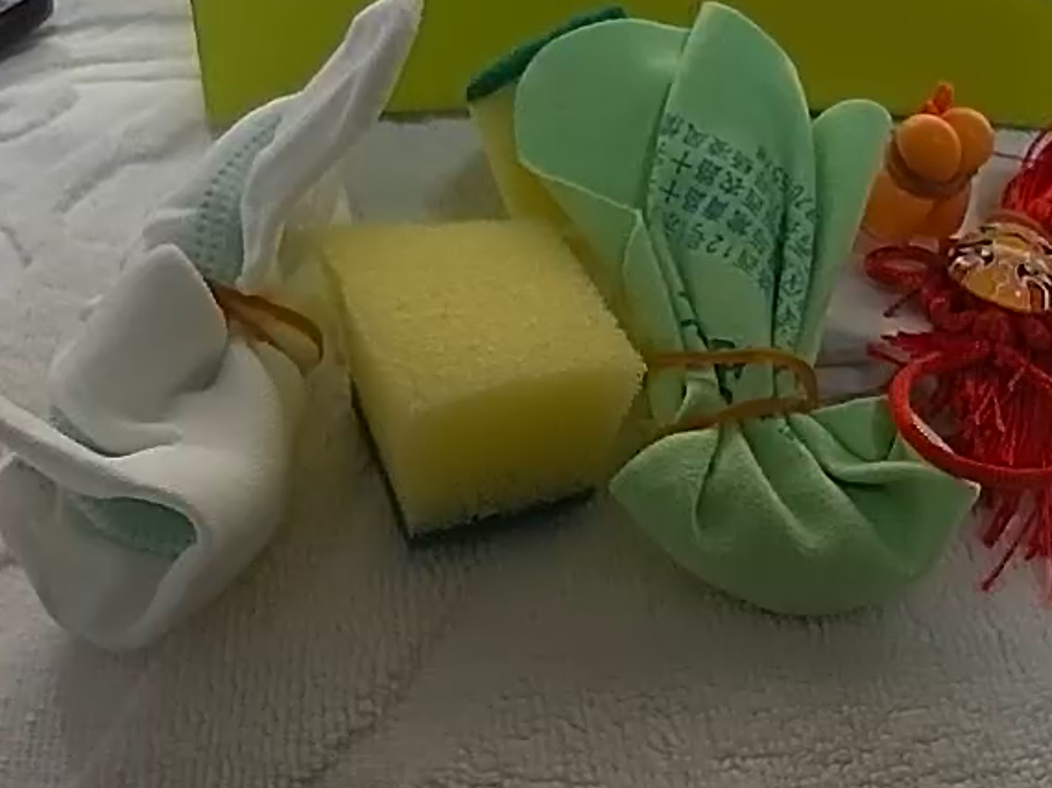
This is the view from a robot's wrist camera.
**Question:** Find the red tassel charm in the image. Is the green tied cloth at (698, 189) to the right or left of it? Answer in JSON.
**Answer:** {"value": "left"}

**Question:** To place the orange toy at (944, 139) at the red tassel charm, would a person move it down or up in the picture? Answer in JSON.
**Answer:** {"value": "down"}

**Question:** State which way the orange toy must move sideways for it to be horizontally centred in the photo. Answer in JSON.
**Answer:** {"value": "left"}

**Question:** Up or down in the image: which way must the yellow sponge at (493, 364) move to reach the green tied cloth at (698, 189)? Answer in JSON.
**Answer:** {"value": "up"}

**Question:** Toward the yellow sponge: must the green tied cloth at (698, 189) shift left or right in the frame? Answer in JSON.
**Answer:** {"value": "left"}

**Question:** For grasp planning: is the width of the yellow sponge more than 0.5in? Answer in JSON.
**Answer:** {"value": true}

